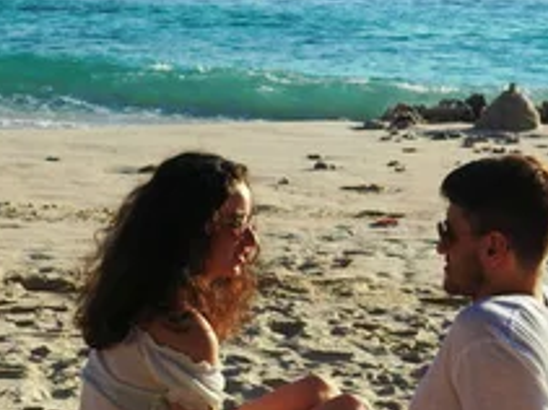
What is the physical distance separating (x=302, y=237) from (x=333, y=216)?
0.71 meters

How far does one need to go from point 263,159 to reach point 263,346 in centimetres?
513

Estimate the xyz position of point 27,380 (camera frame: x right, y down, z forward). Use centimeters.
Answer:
(-86, 62, 530)

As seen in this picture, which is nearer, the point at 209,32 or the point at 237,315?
the point at 237,315

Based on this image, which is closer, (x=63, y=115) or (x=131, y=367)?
(x=131, y=367)

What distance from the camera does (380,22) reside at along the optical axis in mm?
29710

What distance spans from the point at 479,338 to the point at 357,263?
4.40 metres

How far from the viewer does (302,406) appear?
380 cm

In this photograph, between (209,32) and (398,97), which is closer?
(398,97)

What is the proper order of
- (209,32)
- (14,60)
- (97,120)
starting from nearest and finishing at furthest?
(97,120) < (14,60) < (209,32)

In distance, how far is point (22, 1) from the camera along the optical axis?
3356cm

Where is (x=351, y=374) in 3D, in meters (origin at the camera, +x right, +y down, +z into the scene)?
(0.27, 0.61, 5.53)

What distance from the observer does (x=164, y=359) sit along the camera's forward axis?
3380 millimetres

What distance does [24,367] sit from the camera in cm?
544

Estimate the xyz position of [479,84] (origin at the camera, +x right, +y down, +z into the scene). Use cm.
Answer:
(261, -155, 1990)

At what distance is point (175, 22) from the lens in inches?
1116

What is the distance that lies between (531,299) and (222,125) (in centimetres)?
1066

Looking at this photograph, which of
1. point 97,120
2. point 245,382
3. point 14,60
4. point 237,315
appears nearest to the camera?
point 237,315

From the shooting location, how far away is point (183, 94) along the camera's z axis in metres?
17.6

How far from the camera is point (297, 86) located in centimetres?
1828

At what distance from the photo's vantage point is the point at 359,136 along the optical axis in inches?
492

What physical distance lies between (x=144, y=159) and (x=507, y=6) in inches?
1059

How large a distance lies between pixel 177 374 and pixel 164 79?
50.3 ft
